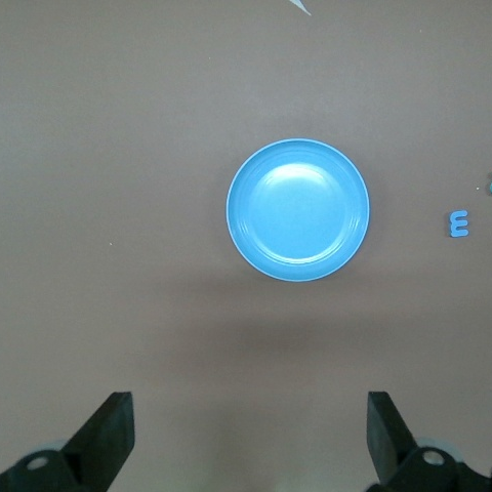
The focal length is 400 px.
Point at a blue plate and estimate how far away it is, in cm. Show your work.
Location: (297, 204)
Edge pixels: (297, 138), (297, 281)
Size in the image = 281 − 138 = 143 px
Real size ≈ 19.6 cm
Distance = focal length × real size / size in the image = 400 × 19.6 / 143 = 54.8 cm
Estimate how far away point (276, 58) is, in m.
0.539
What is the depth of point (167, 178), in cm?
57.3
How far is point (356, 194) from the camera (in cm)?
55.1
